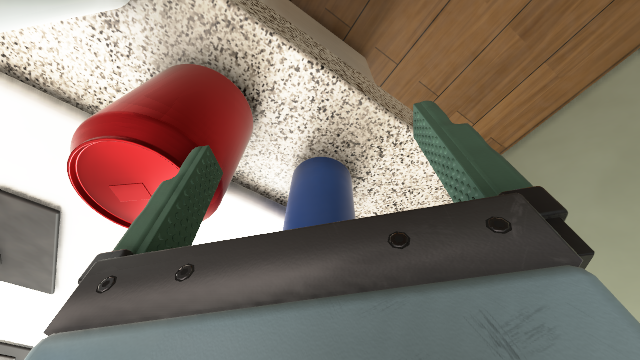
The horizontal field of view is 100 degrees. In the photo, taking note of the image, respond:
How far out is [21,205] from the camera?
33.0cm

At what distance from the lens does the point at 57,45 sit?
246 millimetres

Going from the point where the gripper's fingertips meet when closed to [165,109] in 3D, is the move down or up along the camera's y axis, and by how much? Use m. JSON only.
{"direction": "up", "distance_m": 0.023}

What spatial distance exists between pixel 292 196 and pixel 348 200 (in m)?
0.056

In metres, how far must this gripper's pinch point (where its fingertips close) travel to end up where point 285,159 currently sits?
0.168

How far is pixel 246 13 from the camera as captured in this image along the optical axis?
22.8cm

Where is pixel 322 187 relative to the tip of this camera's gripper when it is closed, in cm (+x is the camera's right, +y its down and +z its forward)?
(0.7, 2.9, 11.3)

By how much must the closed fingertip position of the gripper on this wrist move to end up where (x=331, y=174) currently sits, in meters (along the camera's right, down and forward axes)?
(0.017, 0.016, 0.132)

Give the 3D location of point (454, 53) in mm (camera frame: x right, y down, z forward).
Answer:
(537, -505, 1087)

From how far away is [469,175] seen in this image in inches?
3.53

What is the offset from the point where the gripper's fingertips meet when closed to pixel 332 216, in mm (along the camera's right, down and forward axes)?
(16, 53, 85)

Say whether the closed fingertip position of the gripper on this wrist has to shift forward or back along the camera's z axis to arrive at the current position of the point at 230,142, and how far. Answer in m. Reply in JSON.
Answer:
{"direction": "forward", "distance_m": 0.060}

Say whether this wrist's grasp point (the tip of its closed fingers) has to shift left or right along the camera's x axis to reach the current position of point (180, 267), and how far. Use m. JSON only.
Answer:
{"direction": "left", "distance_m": 0.029}

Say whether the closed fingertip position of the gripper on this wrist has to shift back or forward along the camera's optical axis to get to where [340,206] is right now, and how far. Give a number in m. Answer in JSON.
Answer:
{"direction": "forward", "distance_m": 0.100}

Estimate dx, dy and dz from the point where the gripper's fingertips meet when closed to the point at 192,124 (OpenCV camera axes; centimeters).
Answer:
(-7.9, -1.5, 2.8)

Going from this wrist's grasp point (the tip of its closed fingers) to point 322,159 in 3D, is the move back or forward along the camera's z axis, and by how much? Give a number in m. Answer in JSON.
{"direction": "forward", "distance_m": 0.151}

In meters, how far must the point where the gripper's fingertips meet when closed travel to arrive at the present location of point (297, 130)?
0.146

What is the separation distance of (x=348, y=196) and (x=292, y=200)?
0.184ft

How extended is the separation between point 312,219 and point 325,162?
0.086m

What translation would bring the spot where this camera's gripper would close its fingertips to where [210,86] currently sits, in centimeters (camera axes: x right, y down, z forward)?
(-8.4, -5.4, 6.9)
